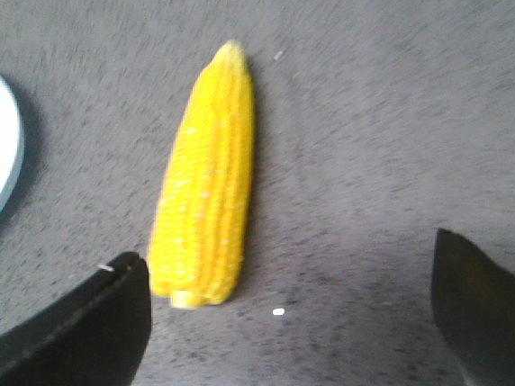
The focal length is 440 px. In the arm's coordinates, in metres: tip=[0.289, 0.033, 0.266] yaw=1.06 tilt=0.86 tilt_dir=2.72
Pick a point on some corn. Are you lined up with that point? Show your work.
Corn: at (196, 241)
Where the gripper would land if lowered vertically: (324, 345)
Offset right in the picture: about -0.063 m
Offset up in the picture: about 0.046 m
Picture right, in the arm's axes = (cos(yaw), sin(yaw)) = (cos(1.06), sin(1.06)) = (0.489, 0.872)
Picture up, in the arm's axes = (-sin(yaw), cos(yaw)) = (-0.872, 0.489)
Move = offset right * picture right + offset up * picture up = -0.063 * (0.489, 0.872) + 0.046 * (-0.872, 0.489) = (-0.071, -0.032) m
Goal = tip + move = (0.289, 0.033) + (-0.071, -0.032) = (0.218, 0.001) m
Length of the move = sqrt((-0.071)^2 + (-0.032)^2) = 0.078 m
Lined up (within 0.02 m)? 0.078 >= 0.02, so no
